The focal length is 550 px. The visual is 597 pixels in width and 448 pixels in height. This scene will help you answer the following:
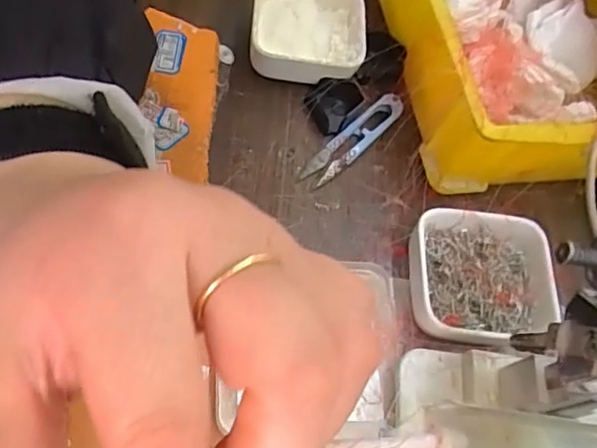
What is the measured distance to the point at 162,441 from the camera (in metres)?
0.092

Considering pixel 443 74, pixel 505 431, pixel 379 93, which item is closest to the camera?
pixel 505 431

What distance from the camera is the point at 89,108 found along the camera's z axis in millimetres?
189

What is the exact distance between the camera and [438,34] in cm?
37.8

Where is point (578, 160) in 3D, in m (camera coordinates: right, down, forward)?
(0.166, -0.036, 0.365)

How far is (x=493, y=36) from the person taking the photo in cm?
43.2

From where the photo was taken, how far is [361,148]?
1.341ft

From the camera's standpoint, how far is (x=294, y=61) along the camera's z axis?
407 millimetres

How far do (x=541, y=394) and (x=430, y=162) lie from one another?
0.558 ft

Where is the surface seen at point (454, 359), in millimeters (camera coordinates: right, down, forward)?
(88, 79, 327)

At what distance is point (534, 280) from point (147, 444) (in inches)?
13.01

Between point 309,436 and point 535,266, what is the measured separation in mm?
309

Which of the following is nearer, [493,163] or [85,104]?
[85,104]

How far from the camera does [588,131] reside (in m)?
0.357

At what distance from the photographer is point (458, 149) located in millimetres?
383

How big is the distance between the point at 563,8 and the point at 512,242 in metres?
0.176

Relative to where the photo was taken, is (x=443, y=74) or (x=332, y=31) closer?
(x=443, y=74)

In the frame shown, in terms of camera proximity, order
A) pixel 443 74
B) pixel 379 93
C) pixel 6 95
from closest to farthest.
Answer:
pixel 6 95 → pixel 443 74 → pixel 379 93

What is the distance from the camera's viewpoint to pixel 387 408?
12.39 inches

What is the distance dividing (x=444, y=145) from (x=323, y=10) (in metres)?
0.158

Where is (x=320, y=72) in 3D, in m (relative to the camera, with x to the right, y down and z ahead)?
(0.013, -0.107, 0.412)

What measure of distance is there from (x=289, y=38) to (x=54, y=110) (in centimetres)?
27.3

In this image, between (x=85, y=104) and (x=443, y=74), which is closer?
(x=85, y=104)
